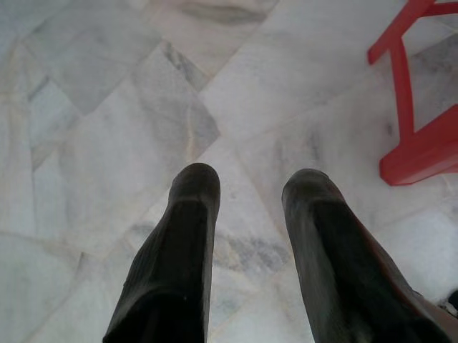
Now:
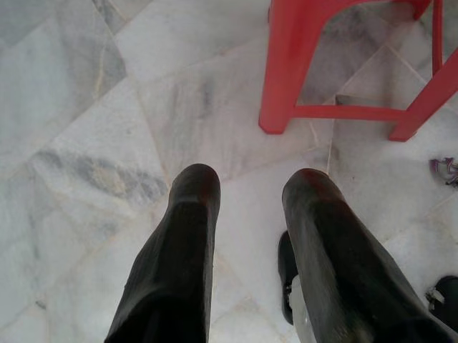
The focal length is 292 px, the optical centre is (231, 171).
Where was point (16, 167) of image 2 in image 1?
[110, 244]
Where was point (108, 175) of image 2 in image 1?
[218, 246]
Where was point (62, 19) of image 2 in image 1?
[138, 81]
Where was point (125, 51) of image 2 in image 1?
[214, 109]
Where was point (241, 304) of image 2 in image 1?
out of view
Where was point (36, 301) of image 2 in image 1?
out of view
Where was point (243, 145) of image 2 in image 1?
[368, 200]
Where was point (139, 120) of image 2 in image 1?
[244, 182]
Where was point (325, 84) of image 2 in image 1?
hidden
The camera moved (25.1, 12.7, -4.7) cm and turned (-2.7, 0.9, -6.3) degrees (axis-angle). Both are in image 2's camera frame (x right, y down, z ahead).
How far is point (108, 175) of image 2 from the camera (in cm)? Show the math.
In image 1: (218, 246)
Lens distortion: small
Without the rotation = (218, 246) rotated by (2.7, -0.9, 6.3) degrees = (206, 229)
Disparity in x = 206 - 108 = 98 px
Pixels from centre = 206 - 231 = -25 px
Depth = (focal length * move right - pixels from centre * move ahead) / disparity = (292 * 25.1 - (-25) * (-4.7)) / 98 = (7329.2 - 117.5) / 98 = 7211.7 / 98 = 73.6 cm
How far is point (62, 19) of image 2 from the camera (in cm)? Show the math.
In image 1: (138, 81)
Lens distortion: small
Without the rotation = (138, 81) rotated by (2.7, -0.9, 6.3) degrees = (143, 55)
Disparity in x = 143 - 62 = 81 px
Pixels from centre = 143 - 231 = -88 px
Depth = (focal length * move right - pixels from centre * move ahead) / disparity = (292 * 25.1 - (-88) * (-4.7)) / 81 = (7329.2 - 413.6) / 81 = 6915.6 / 81 = 85.4 cm
